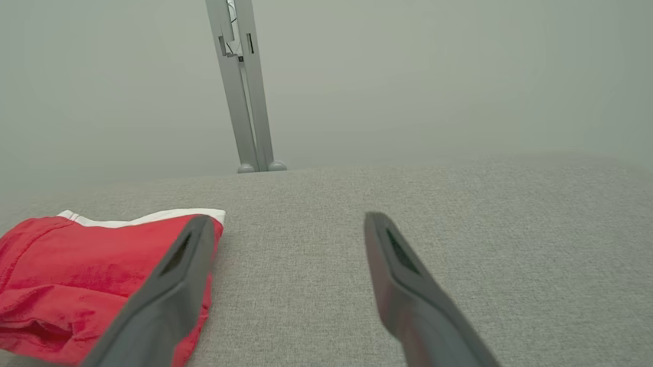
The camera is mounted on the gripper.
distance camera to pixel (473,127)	762 mm
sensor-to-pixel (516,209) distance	393 mm
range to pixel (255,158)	805 mm
